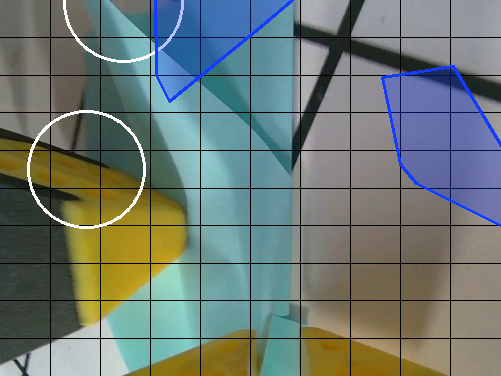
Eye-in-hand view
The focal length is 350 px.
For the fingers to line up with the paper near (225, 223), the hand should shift 1.6 centimeters to the left.
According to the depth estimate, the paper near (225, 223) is 11.0 centimeters from the camera.
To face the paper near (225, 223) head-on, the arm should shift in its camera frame up.
